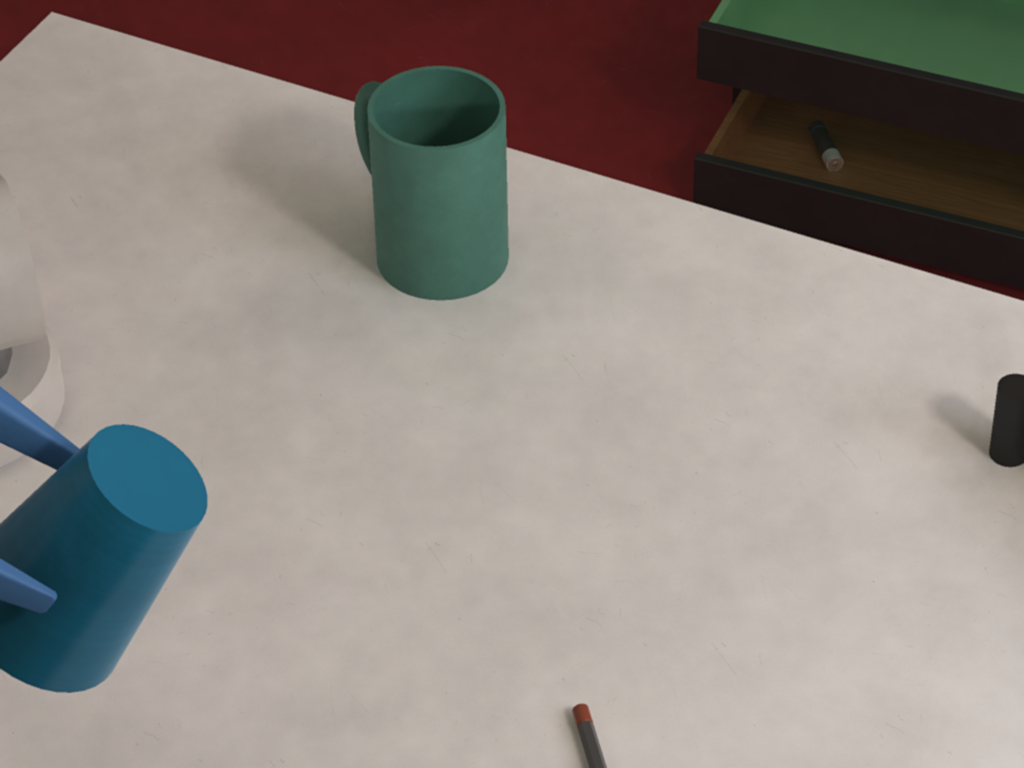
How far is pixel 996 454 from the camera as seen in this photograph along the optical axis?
1555mm

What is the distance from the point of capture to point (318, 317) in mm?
1653

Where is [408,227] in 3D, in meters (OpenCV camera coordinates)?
(-0.057, -0.086, 1.631)

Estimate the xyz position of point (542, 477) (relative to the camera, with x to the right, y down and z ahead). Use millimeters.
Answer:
(16, 49, 1557)

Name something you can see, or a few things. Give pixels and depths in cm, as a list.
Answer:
- mug (440, 187): 160.7 cm

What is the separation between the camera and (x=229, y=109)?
1795 mm

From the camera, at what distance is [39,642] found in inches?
47.31

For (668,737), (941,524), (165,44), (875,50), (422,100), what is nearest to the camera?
(668,737)

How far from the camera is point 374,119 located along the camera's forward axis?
5.283 ft

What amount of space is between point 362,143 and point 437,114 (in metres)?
0.06

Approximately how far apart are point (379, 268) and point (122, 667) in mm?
321

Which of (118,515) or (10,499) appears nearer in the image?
(118,515)

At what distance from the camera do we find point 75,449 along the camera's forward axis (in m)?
1.24

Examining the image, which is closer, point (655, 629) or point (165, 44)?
point (655, 629)

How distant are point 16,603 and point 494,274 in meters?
0.55

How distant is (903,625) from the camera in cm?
147.5

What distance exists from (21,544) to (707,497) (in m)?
0.46

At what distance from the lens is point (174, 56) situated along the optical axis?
1836 mm
